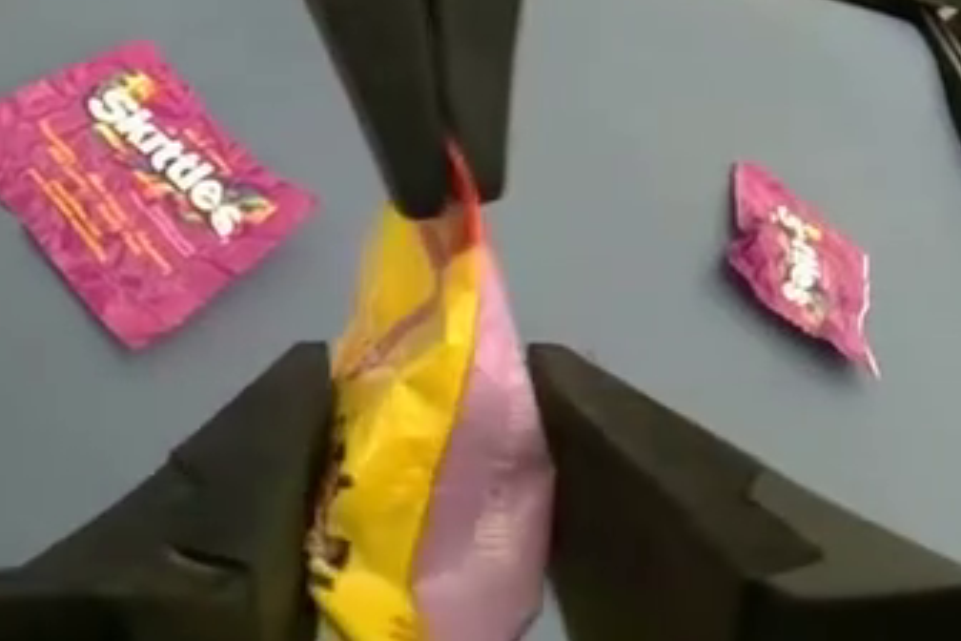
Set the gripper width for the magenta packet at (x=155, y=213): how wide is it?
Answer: 3.3 inches.
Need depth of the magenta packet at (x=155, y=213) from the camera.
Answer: 10.3 inches.
